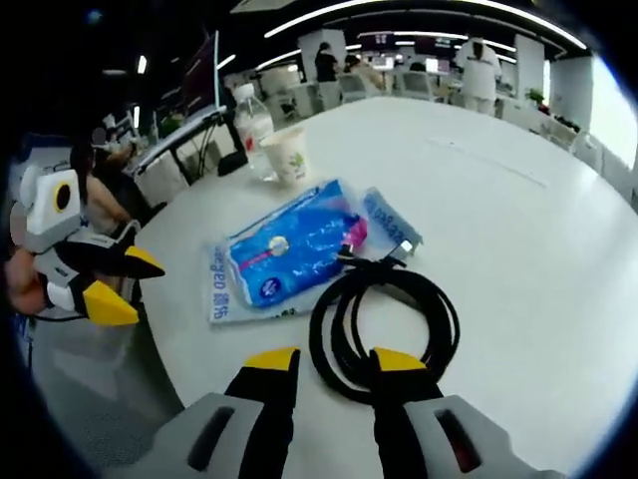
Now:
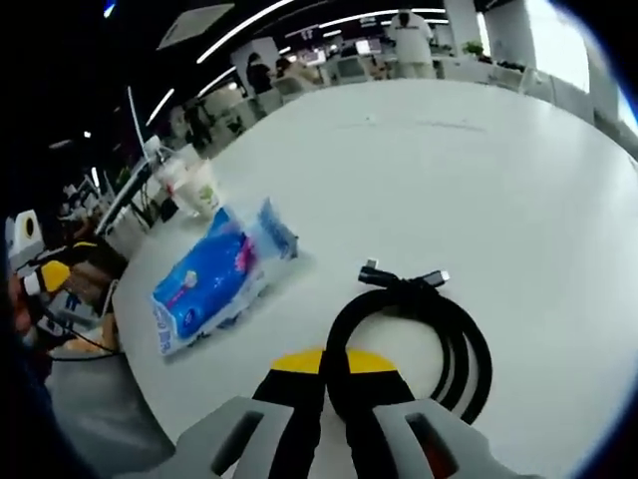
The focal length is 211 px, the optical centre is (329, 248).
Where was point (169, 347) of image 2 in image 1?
[227, 313]
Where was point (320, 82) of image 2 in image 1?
[383, 88]
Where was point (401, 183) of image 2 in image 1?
[488, 214]
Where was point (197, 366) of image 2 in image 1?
[266, 344]
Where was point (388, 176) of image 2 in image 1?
[477, 205]
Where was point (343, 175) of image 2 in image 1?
[439, 190]
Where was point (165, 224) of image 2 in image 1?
[220, 179]
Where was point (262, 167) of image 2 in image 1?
[348, 155]
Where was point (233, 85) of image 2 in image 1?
[294, 67]
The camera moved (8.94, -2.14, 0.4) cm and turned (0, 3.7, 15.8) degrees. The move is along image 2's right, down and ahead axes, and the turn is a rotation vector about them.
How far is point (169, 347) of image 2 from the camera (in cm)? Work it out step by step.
Same point in image 1: (227, 313)
Lens distortion: too large to triangulate
Depth by eye: about 16.1 cm
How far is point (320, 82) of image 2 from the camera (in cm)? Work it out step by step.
Same point in image 1: (383, 88)
Lens distortion: too large to triangulate
Depth by eye: about 223.6 cm
